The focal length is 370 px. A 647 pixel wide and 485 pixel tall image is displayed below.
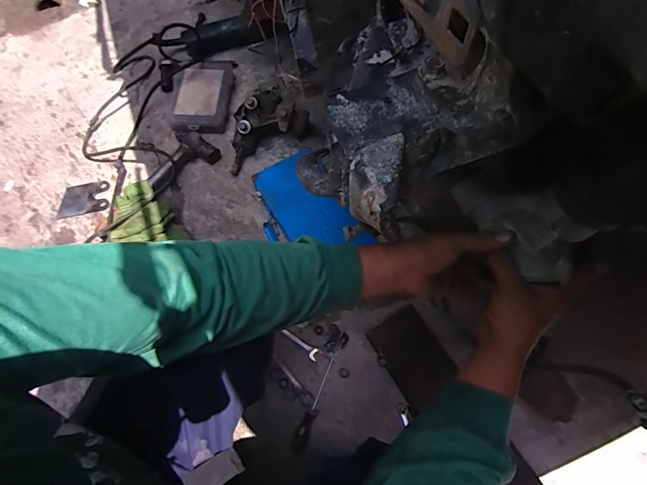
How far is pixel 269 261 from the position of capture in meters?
0.376

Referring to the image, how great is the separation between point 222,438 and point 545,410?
61.9cm

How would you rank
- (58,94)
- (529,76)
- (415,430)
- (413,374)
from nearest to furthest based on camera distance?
1. (529,76)
2. (415,430)
3. (413,374)
4. (58,94)

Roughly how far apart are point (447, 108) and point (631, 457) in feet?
2.590

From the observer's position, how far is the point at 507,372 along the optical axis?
1.172 ft

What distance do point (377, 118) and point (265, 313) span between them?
224mm

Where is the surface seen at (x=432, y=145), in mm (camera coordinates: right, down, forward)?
(112, -100, 374)

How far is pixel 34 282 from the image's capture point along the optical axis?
0.247m

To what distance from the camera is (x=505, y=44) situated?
217 mm

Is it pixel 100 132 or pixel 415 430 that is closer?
pixel 415 430

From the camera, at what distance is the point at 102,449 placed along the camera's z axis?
0.956ft

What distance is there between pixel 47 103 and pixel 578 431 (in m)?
1.510

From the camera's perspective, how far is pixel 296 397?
28.22 inches

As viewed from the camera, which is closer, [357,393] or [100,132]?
[357,393]

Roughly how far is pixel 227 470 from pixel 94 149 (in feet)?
2.869

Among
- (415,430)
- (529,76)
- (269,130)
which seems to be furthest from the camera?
(269,130)

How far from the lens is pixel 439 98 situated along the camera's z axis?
0.320 meters

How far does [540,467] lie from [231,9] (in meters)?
1.368

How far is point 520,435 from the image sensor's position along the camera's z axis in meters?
0.719

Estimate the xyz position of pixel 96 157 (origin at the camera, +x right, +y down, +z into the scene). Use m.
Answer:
(-0.579, -0.217, 0.932)

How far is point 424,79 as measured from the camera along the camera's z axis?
33.0 centimetres

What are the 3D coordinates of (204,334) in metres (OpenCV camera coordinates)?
(-0.118, 0.092, 0.362)
